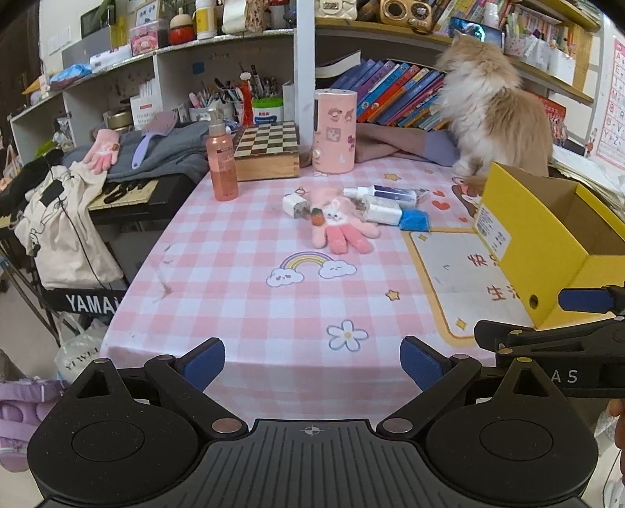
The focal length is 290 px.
In this image, the depth of the fluffy cat at pixel [496, 113] is roughly 18 inches.
In this image, the depth of the pink bunny glove at pixel [340, 231] is roughly 15 inches.
The depth of the open yellow cardboard box at pixel [547, 250] is 10 inches.
The direct distance between the pink spray bottle at pixel [222, 160] and the pink canister at pixel [335, 131] works out to 8 inches.
The estimated depth of the white bottle at pixel [381, 213] from the camera is 16 inches.
